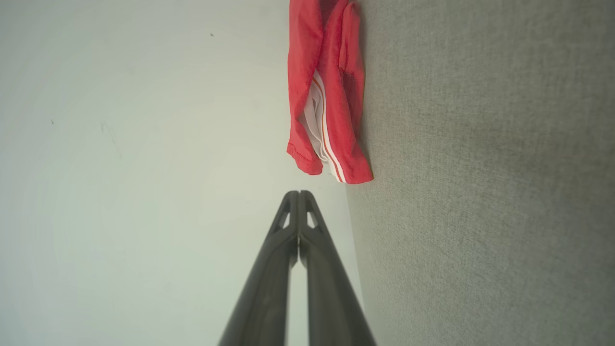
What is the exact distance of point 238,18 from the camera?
448mm

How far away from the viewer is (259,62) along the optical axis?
48.3cm

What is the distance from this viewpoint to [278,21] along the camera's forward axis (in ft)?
1.498

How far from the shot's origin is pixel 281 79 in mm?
494

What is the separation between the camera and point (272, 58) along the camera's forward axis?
483mm

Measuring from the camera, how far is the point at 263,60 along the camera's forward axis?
0.483 m
